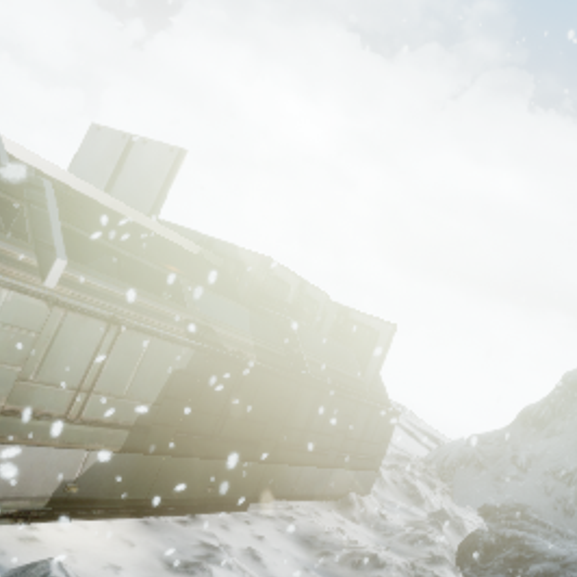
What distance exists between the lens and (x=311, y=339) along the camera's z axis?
15258mm

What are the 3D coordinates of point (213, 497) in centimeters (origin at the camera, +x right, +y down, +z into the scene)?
(-131, 387, 1368)

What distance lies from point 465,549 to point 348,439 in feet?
18.5

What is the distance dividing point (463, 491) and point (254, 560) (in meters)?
22.7

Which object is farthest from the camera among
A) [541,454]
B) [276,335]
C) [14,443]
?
[541,454]

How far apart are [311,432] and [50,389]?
812cm

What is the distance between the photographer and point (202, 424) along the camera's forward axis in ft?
41.3

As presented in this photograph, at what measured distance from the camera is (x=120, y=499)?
11363 mm

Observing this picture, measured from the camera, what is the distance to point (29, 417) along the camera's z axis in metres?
9.29

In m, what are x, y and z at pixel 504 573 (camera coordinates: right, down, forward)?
(5.91, 7.63, 18.98)

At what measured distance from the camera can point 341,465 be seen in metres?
18.6

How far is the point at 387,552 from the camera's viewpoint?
15.4 metres

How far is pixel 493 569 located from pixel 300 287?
940 centimetres

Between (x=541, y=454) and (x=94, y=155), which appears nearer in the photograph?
(x=94, y=155)

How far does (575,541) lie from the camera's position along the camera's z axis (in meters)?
27.0

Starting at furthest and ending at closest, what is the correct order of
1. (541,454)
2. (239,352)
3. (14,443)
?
(541,454)
(239,352)
(14,443)

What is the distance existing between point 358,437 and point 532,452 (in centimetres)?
1910

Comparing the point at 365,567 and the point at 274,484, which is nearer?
the point at 365,567

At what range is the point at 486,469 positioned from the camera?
3374 centimetres

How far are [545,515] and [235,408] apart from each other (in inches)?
903

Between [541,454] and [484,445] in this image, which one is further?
[484,445]

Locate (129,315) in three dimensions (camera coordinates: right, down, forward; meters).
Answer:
(-2.28, 0.36, 10.59)

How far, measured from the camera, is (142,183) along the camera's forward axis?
736 inches
